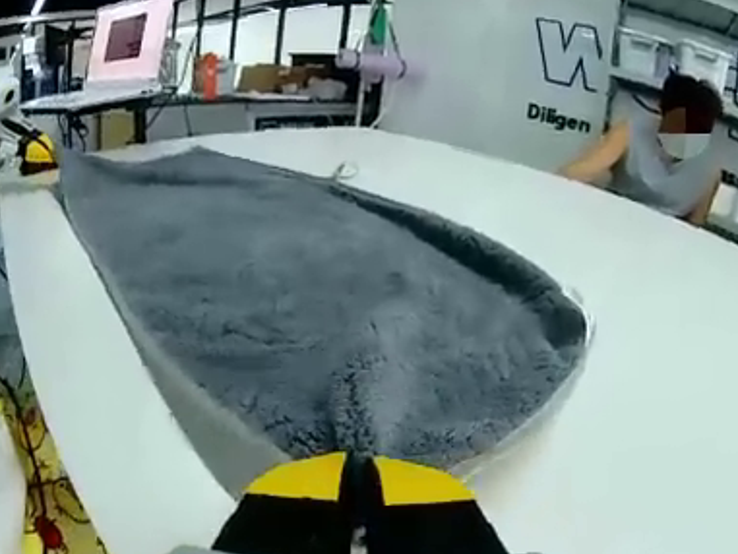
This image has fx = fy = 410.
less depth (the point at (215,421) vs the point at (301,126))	the point at (215,421)
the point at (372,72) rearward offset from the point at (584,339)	2515mm
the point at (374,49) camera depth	2799mm
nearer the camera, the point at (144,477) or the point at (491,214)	the point at (144,477)
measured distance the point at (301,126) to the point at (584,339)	2810mm
